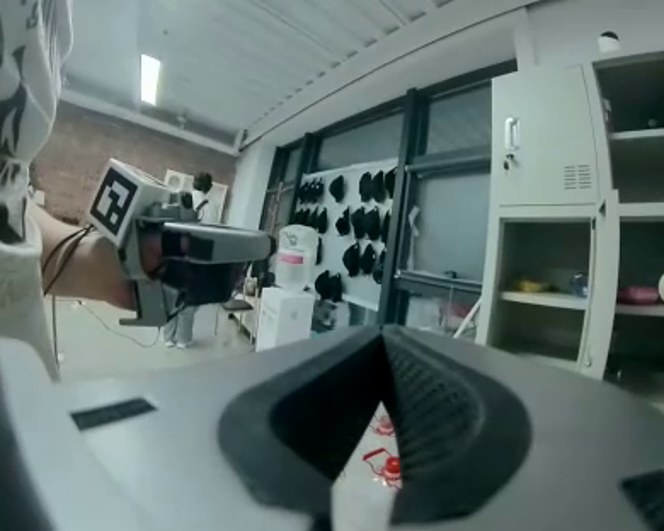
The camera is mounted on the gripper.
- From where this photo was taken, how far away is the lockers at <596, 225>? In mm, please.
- 401 millimetres
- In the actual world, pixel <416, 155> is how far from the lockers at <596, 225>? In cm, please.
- 153.4 centimetres
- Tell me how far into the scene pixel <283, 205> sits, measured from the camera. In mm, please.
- 3390 millimetres
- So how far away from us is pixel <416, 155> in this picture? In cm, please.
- 173.2 centimetres
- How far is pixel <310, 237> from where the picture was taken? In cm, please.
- 191.1 centimetres
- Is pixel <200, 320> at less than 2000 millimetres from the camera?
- no
